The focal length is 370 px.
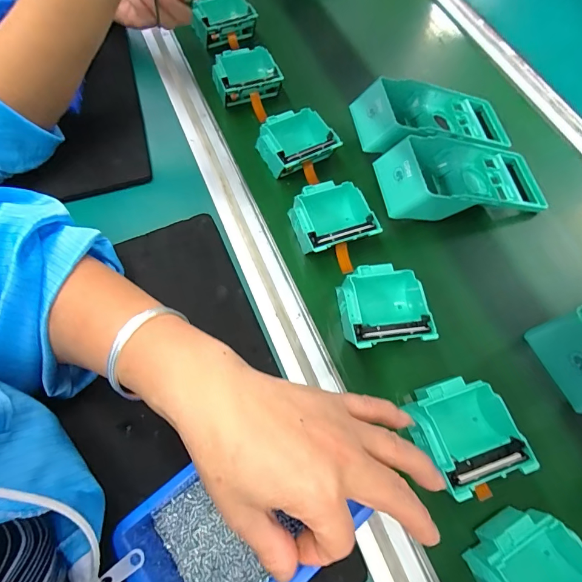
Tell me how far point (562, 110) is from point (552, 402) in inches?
15.63

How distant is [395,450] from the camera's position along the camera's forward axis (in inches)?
8.94

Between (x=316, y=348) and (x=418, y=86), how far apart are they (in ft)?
1.111

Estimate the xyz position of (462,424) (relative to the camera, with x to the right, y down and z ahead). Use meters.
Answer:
(0.142, 0.111, 0.302)

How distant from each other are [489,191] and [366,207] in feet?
0.481

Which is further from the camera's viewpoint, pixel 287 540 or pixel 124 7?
pixel 124 7

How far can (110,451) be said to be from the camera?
0.947 ft

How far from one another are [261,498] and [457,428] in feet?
0.618

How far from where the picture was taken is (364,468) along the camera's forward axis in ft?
0.692

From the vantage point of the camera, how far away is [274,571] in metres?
0.211

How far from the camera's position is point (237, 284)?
0.351 metres

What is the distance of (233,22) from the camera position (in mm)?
482

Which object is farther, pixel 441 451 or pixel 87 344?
pixel 441 451

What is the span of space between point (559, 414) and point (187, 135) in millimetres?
492

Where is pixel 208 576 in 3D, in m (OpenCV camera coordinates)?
(-0.056, 0.194, 0.248)

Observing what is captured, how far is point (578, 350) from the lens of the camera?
30.7cm

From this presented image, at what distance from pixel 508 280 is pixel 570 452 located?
0.170 m

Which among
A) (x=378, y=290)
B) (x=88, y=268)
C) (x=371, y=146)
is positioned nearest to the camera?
(x=88, y=268)

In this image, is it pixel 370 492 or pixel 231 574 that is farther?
pixel 231 574

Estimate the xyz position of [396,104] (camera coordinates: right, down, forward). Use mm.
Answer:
(129, -229, 449)

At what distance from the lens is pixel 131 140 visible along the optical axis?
417mm

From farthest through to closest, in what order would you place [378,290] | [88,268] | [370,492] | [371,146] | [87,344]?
[371,146] > [378,290] > [88,268] > [87,344] > [370,492]

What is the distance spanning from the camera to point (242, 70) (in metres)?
0.462
